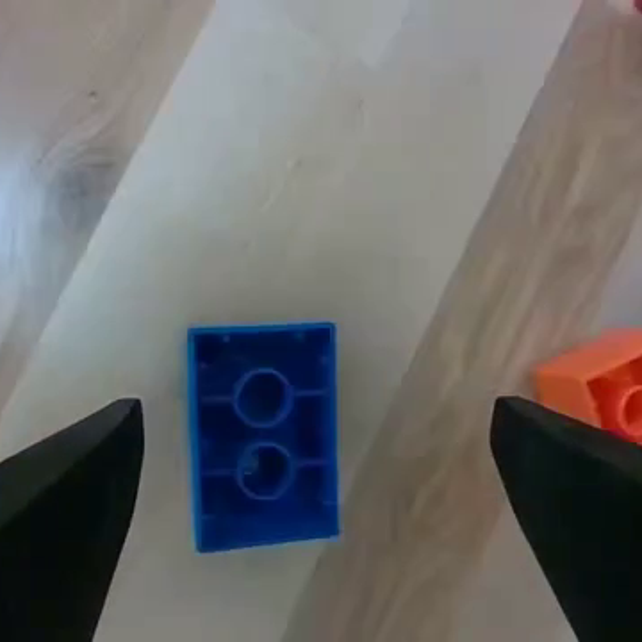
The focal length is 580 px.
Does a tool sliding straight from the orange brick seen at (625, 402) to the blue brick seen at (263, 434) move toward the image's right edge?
No.
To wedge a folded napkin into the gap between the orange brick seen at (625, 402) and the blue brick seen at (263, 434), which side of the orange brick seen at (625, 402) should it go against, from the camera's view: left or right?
Left.
